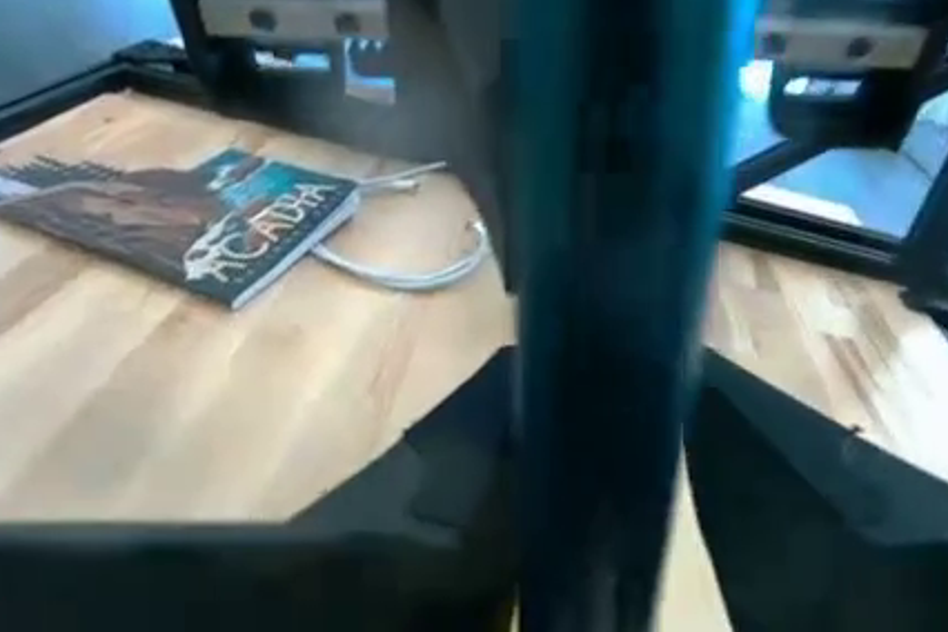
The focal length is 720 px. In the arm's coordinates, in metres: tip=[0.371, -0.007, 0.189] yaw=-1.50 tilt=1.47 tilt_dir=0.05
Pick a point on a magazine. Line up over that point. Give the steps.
Magazine: pixel (163, 221)
Spot straight below the gripper: below the picture
Gap right in the picture ≈ -0.218 m
Gap up in the picture ≈ 0.321 m
Picture right, in the arm's axes = (cos(yaw), sin(yaw)) = (cos(-1.50), sin(-1.50)) = (0.071, -0.997)
Picture up, in the arm's axes = (-sin(yaw), cos(yaw)) = (0.997, 0.071)
Move = gap right × picture right + gap up × picture up = -0.218 × (0.071, -0.997) + 0.321 × (0.997, 0.071) = (0.305, 0.240) m
Goal = tip + move = (0.371, -0.007) + (0.305, 0.240) = (0.676, 0.233) m
Distance to move = √(0.305² + 0.240²) = 0.388 m
Lined up before moving (within 0.02 m)? 0.388 ≥ 0.02, so no
